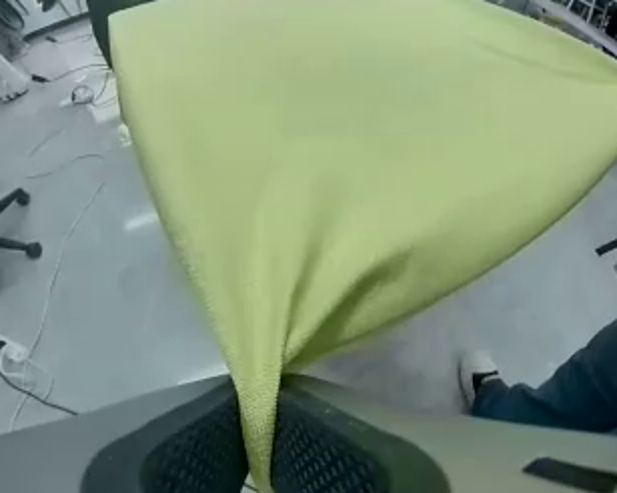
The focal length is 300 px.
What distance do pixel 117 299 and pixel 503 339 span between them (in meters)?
1.768

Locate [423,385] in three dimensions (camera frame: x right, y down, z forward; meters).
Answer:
(0.469, 0.555, 1.173)

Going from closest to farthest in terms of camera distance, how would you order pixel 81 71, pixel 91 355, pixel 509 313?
pixel 91 355
pixel 509 313
pixel 81 71

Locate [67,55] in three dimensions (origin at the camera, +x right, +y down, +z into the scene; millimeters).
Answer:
(-2941, -2407, 2669)

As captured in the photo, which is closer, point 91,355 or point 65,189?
point 91,355

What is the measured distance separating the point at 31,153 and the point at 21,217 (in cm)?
69.5

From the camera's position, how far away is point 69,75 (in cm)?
232.1

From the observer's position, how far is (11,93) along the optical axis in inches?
82.03

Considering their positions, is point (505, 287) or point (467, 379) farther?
point (505, 287)

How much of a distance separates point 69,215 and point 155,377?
1.092 metres

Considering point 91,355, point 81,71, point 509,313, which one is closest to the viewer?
point 91,355

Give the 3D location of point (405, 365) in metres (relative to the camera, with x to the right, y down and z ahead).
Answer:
(0.398, 0.479, 1.205)

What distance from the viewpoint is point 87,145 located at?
5.684 ft

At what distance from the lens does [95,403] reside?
0.964 metres

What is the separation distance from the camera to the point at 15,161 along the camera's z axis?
5.274 ft

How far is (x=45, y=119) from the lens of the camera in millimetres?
1890

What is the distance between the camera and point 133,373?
41.54 inches

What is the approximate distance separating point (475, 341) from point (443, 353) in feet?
0.579

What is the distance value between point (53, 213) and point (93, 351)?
93.6 cm

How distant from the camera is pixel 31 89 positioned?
2180 millimetres

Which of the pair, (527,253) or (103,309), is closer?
(103,309)

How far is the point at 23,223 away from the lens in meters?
1.345

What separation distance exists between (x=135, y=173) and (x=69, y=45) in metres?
3.389
